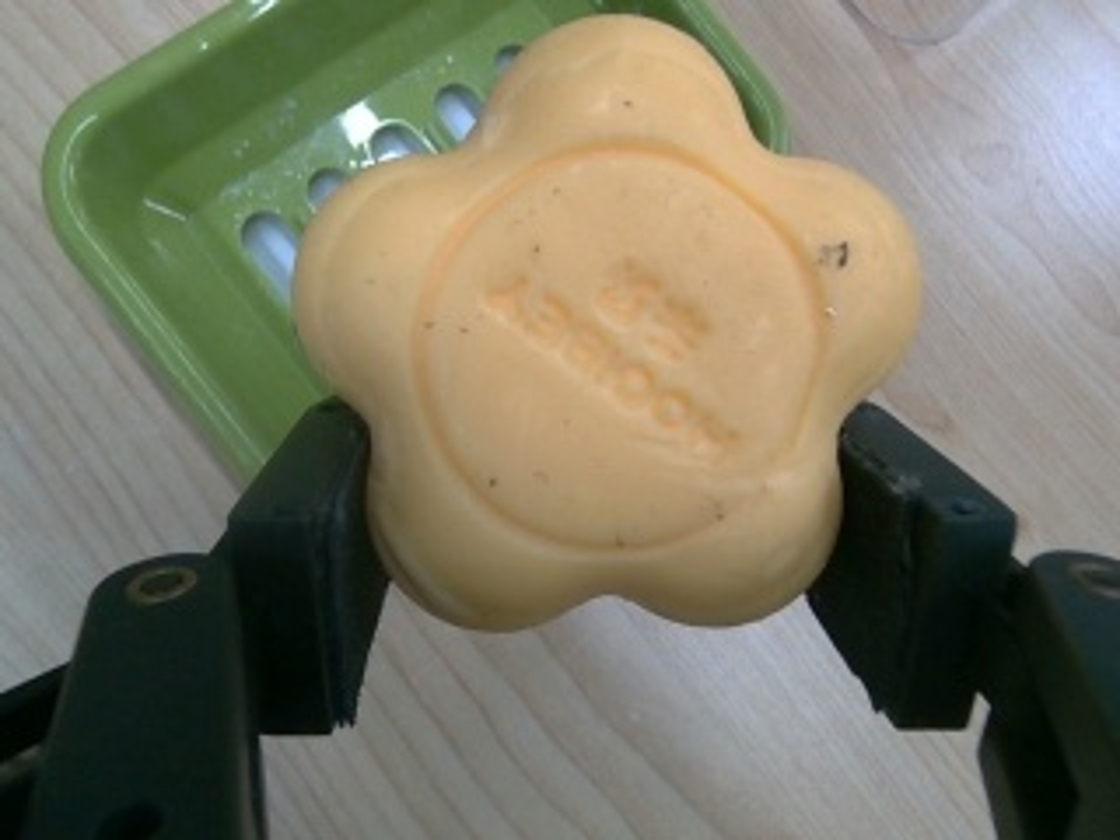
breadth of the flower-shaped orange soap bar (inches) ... 2.3
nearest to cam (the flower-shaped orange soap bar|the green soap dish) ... flower-shaped orange soap bar
